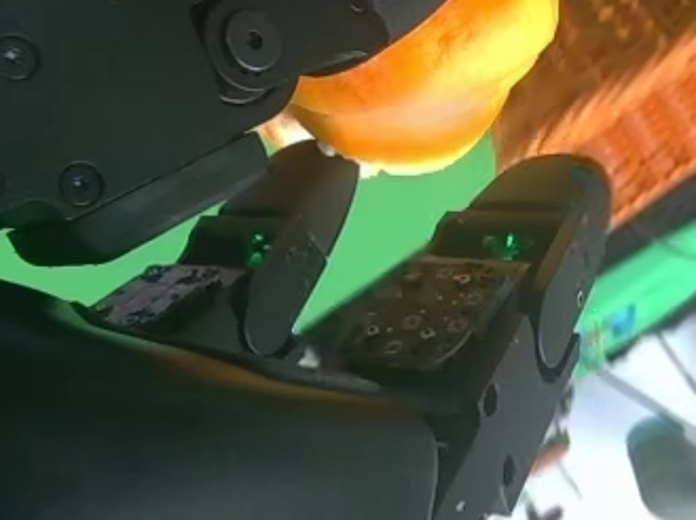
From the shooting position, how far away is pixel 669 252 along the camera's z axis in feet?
2.73

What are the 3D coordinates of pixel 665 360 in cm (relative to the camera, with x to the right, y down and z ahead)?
(77.6, 24.7, 195.7)

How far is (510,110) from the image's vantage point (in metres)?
0.26

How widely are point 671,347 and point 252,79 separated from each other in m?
2.04

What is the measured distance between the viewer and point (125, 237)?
0.08 meters

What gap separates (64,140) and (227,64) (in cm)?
1.8

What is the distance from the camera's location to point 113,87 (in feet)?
0.26

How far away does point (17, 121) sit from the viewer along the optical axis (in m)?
0.07

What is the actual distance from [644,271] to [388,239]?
439 mm

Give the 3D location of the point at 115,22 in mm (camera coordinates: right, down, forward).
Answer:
(-21, -22, 77)

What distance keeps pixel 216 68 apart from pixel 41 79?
0.056 feet

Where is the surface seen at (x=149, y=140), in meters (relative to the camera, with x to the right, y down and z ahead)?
(-0.019, -0.012, 0.082)

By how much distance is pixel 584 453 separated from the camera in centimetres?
199.3

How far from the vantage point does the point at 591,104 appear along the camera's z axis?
0.794 ft

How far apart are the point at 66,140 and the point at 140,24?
13 millimetres

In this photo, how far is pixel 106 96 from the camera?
78 millimetres

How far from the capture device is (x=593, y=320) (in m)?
0.86
